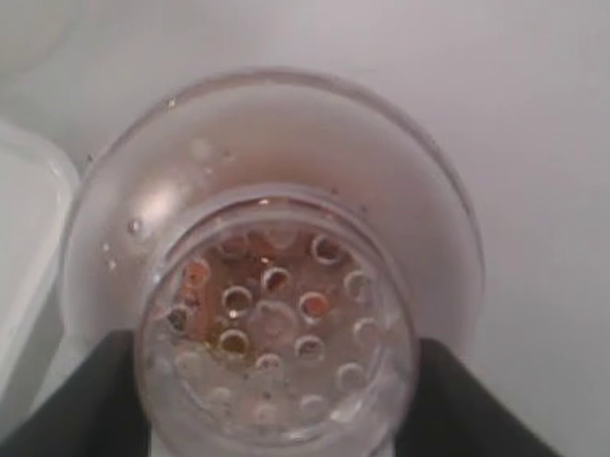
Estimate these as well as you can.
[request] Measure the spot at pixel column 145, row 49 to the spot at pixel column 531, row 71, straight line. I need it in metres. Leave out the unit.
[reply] 0.161
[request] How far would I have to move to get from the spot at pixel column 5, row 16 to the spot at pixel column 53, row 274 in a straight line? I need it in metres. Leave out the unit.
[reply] 0.100
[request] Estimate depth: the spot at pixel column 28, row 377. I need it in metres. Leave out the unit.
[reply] 0.311
